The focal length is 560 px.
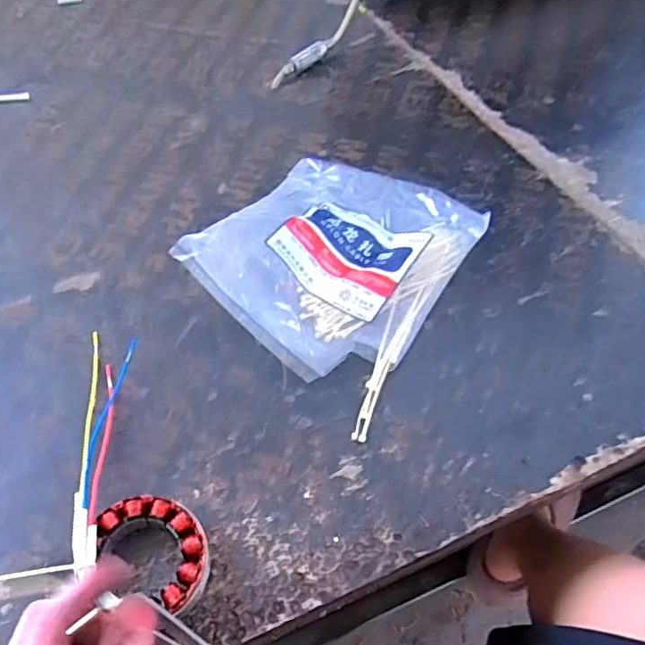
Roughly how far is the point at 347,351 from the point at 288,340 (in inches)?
2.13

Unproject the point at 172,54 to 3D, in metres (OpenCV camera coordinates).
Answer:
(-0.204, -0.341, 0.776)

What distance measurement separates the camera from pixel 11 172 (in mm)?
616

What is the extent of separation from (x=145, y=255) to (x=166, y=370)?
0.470 feet

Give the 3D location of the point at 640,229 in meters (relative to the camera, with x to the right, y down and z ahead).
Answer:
(0.293, -0.079, 0.604)

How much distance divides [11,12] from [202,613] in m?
0.89

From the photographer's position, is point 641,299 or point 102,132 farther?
point 102,132

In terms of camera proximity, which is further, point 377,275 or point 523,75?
point 523,75

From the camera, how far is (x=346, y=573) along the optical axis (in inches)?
14.56

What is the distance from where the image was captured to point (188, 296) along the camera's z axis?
51.8 cm

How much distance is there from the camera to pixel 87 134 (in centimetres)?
67.0

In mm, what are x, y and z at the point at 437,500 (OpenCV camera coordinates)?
(81, 133, 410)

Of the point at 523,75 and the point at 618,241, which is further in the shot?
the point at 523,75

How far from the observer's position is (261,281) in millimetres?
478

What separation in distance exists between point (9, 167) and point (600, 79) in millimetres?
689

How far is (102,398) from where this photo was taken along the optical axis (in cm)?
43.8

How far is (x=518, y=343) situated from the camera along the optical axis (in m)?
0.51

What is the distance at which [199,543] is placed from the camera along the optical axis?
0.34 m

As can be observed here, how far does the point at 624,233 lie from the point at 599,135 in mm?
147

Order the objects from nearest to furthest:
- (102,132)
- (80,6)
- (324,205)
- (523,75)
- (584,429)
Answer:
(584,429), (324,205), (102,132), (523,75), (80,6)

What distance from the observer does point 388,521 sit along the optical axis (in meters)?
0.40

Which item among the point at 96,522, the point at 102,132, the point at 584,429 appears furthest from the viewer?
the point at 102,132

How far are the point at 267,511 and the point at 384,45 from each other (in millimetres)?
631
